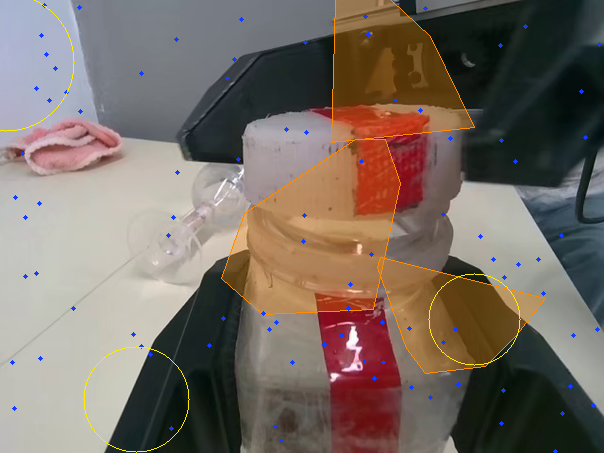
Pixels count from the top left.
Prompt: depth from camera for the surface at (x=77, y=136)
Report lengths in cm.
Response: 54.8

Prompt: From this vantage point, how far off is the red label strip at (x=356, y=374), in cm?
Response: 5.7

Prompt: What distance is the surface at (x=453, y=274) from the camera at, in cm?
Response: 7.2

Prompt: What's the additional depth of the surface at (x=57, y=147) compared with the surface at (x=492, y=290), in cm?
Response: 45.6

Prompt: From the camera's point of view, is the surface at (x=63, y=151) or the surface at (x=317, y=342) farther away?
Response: surface at (x=63, y=151)

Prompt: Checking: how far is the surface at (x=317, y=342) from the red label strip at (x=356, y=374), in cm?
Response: 0.8

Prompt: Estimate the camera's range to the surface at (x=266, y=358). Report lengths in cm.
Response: 6.1

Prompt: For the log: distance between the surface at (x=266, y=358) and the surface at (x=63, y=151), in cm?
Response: 59.0

